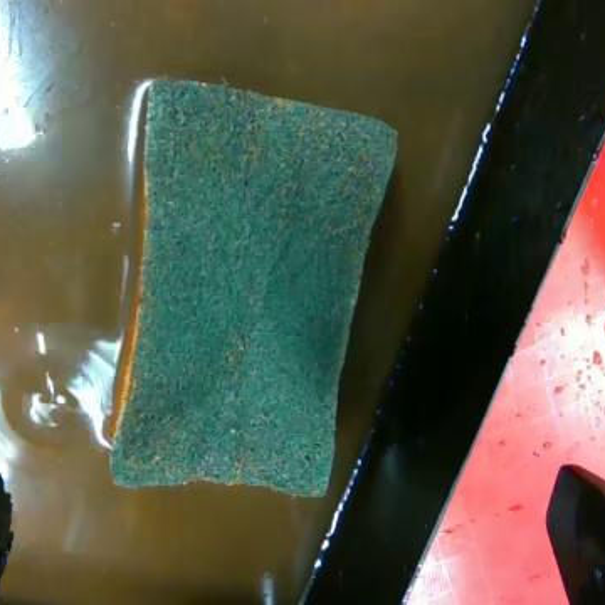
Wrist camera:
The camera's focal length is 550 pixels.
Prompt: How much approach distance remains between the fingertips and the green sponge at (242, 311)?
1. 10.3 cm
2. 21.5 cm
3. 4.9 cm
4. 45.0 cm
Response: 3

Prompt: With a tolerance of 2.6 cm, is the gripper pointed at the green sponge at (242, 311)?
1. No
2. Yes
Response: 2

